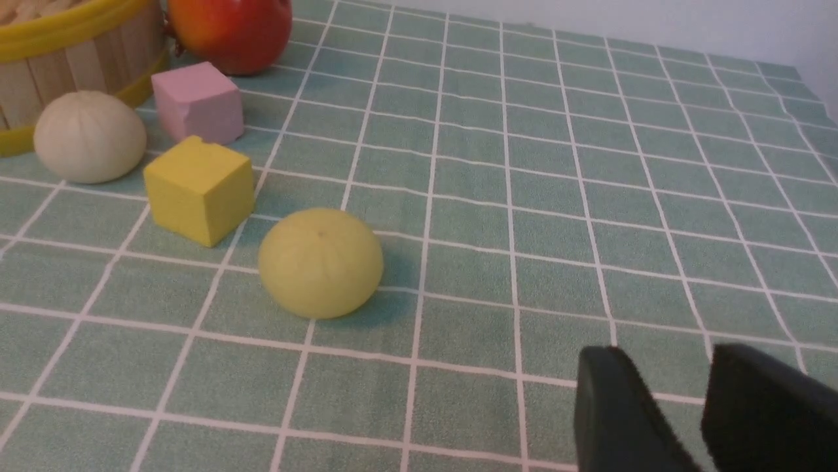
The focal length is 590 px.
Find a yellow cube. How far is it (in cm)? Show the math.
Location: (199, 177)
Edge pixels: (147, 166), (251, 212)
Size in the image = sqrt((251 - 147)^2 + (212 - 166)^2) = 114 px
Physical size: about 5.4 cm
Distance from the camera = focal length * physical size / size in the image = 590 * 5.4 / 114 = 27.9 cm
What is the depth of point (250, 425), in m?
0.232
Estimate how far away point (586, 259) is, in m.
0.328
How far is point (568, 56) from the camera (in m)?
0.512
